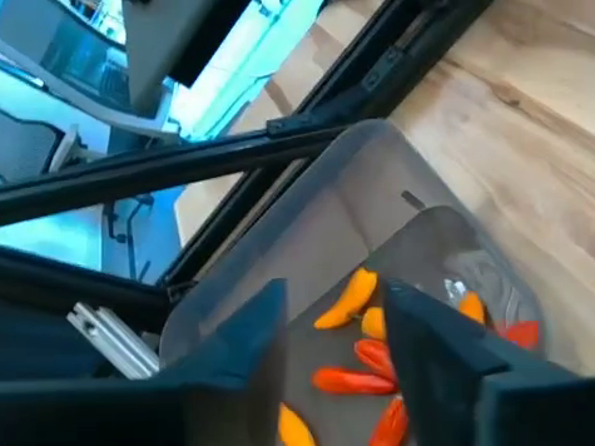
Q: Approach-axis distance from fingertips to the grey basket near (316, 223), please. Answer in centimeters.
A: Around 19.0 cm forward.
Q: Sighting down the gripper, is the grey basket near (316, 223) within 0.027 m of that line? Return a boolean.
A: false
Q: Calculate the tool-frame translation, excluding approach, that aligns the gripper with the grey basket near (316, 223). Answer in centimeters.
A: You'd move 0.2 cm left and 4.9 cm down.
